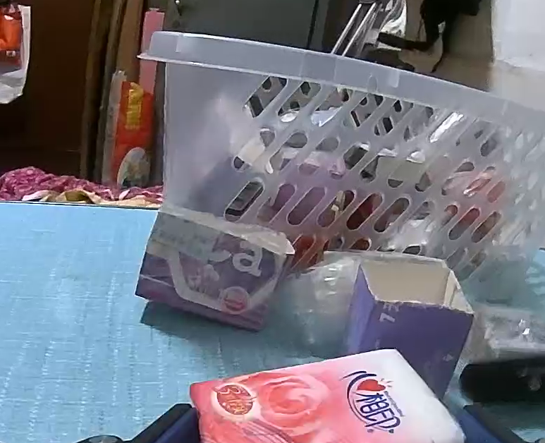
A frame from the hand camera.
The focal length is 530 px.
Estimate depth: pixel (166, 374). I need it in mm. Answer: 204 millimetres
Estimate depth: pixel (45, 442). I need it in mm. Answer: 155 millimetres
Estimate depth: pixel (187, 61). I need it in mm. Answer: 223 millimetres
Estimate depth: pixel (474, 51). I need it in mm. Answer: 1292 millimetres
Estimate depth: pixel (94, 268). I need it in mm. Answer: 282 millimetres
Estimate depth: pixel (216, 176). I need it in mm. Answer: 253 millimetres
